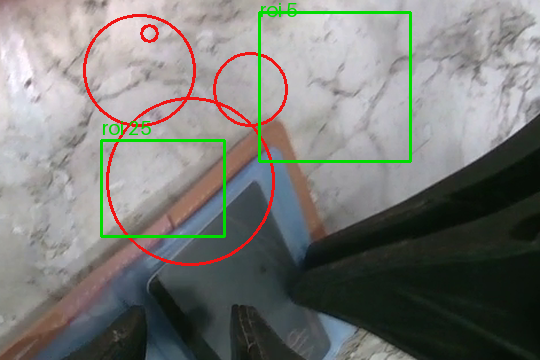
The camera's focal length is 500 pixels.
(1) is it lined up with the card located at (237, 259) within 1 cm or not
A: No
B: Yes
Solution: A
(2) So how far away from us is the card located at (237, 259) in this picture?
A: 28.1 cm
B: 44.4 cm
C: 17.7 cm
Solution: C
